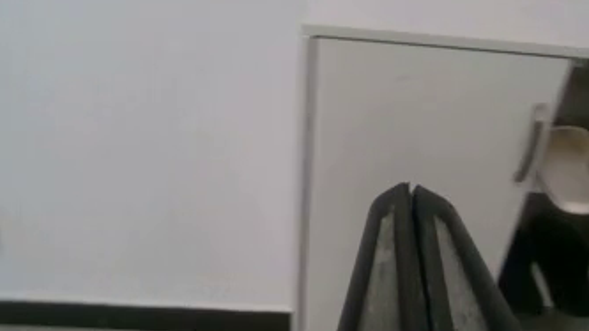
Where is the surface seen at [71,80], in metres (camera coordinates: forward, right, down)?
(0.540, -0.191, -0.072)

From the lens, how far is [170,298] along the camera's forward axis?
688 mm

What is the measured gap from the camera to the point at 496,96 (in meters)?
0.326

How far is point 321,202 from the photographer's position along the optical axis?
0.371 metres

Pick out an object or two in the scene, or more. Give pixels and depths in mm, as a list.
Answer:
- dark slippers (552, 280): 506 mm

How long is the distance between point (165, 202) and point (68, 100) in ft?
0.432

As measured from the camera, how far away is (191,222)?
621mm

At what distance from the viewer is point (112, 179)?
0.598 m

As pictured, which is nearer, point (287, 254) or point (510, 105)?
point (510, 105)

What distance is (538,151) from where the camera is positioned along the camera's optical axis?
13.57 inches

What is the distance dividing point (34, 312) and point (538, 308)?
0.572m

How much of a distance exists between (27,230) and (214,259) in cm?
19.6

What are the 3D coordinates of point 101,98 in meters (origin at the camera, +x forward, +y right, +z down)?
(0.547, -0.169, -0.058)

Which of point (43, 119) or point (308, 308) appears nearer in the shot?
point (308, 308)

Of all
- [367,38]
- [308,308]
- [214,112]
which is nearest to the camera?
[367,38]

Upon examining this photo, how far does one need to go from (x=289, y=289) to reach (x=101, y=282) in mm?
213

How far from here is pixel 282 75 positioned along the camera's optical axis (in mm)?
522

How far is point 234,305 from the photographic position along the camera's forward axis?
692mm
